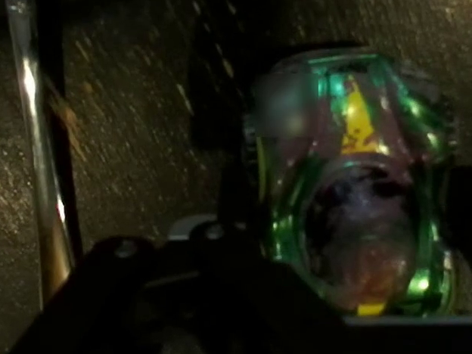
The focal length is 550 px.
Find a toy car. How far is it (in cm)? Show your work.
Pixel: (348, 150)
Edge pixels: (254, 180), (442, 182)
Span in pixels = sqrt((442 - 254)**2 + (182 - 180)**2) = 188 px
Real span ~ 4.7 cm
Depth = focal length * real span / span in pixels = 550 * 4.7 / 188 = 13.8 cm
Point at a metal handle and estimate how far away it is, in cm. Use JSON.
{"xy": [49, 201], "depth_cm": 17.2}
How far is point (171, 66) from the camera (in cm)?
16.4
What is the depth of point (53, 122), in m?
0.17
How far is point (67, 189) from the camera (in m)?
0.17
